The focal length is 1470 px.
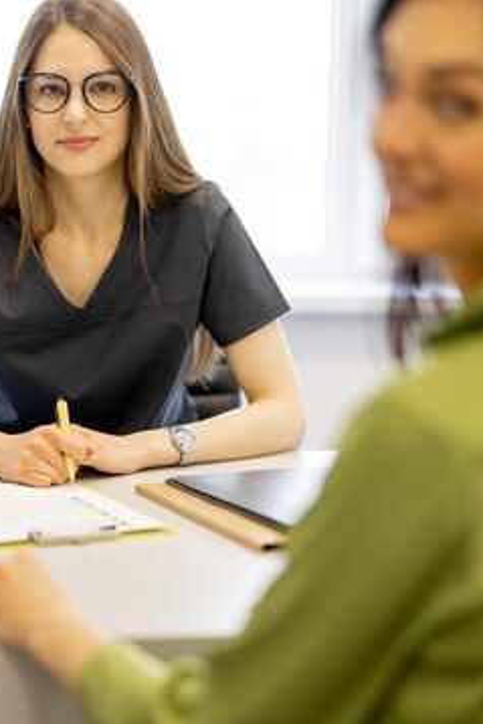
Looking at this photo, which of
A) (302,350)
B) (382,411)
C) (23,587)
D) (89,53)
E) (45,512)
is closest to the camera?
(382,411)

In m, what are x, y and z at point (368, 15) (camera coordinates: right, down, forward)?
(0.08, -0.22, 0.94)

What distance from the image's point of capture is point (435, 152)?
81 cm

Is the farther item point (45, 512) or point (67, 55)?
point (67, 55)

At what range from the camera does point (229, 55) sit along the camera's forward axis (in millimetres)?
3619

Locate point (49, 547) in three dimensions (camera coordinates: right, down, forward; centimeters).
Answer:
(-17, 17, 133)

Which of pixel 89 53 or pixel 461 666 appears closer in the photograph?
pixel 461 666

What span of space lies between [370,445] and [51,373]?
4.36 ft

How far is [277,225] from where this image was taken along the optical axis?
3.74 metres

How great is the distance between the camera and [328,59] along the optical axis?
145 inches

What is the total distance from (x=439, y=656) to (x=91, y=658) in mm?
288

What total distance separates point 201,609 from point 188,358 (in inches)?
40.1

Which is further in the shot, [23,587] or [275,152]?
[275,152]

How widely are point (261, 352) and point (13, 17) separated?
5.83 feet

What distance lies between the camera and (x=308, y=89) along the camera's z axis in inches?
145

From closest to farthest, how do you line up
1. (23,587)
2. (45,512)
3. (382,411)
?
(382,411), (23,587), (45,512)

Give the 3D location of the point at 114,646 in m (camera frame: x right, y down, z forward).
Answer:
(-0.08, 0.18, 0.94)

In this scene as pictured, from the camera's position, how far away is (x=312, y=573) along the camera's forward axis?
0.74 meters

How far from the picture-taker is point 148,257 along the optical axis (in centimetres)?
205

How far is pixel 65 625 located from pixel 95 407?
1.04 m

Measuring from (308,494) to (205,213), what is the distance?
666 millimetres

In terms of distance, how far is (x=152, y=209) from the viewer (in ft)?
6.84

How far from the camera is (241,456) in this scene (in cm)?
184
